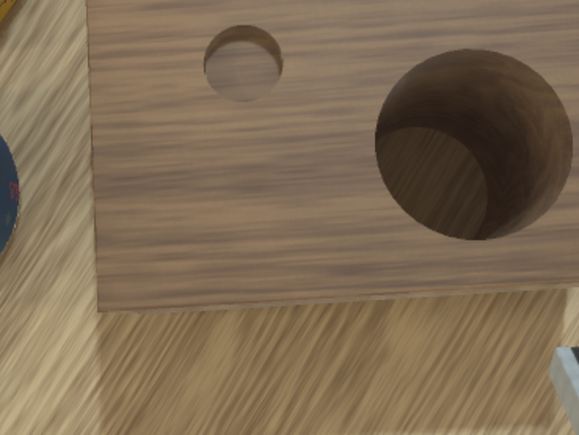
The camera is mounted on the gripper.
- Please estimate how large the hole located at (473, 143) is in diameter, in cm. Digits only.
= 4
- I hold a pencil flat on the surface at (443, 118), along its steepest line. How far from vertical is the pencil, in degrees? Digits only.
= 0
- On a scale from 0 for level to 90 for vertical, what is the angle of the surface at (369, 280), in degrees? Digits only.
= 0
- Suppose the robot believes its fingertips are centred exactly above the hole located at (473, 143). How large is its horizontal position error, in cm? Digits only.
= 7
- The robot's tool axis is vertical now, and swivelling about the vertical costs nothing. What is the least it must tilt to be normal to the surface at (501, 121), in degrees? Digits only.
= 90
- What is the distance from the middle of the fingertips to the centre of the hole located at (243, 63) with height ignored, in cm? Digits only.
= 6
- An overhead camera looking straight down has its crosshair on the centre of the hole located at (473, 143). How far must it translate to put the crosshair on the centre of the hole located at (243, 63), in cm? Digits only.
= 5
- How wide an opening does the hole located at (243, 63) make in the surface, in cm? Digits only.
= 2
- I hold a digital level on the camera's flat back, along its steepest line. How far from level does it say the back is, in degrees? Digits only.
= 7
